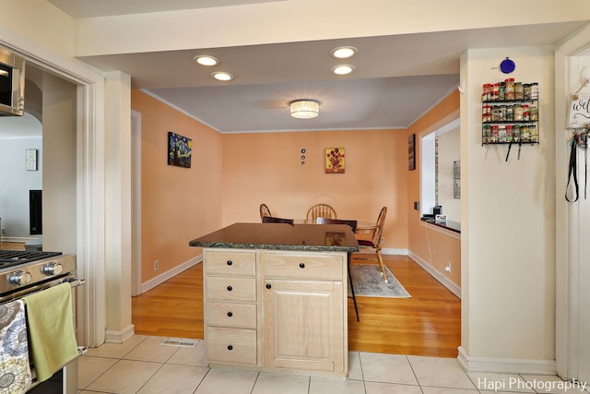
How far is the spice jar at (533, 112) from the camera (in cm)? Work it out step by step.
Endpoints: (533, 102), (533, 121)
Actual size ≈ 11.5 cm
Size in pixels = 121 - 102 = 19 px
Focal length ≈ 280 px
Depth = focal length * actual size / size in pixels = 280 * 11.5 / 19 = 169.5 cm
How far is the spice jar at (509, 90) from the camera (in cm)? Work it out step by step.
Endpoints: (509, 77), (509, 100)
Actual size ≈ 13.1 cm
Size in pixels = 100 - 77 = 23 px
Depth = focal length * actual size / size in pixels = 280 * 13.1 / 23 = 159.5 cm
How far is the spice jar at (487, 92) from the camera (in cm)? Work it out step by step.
Endpoints: (487, 83), (486, 101)
Actual size ≈ 11.0 cm
Size in pixels = sqrt((487 - 486)^2 + (101 - 83)^2) = 18 px
Depth = focal length * actual size / size in pixels = 280 * 11.0 / 18 = 171.1 cm
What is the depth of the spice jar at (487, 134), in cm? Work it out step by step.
Endpoints: (486, 124), (486, 144)
Actual size ≈ 12.1 cm
Size in pixels = 144 - 124 = 20 px
Depth = focal length * actual size / size in pixels = 280 * 12.1 / 20 = 169.4 cm
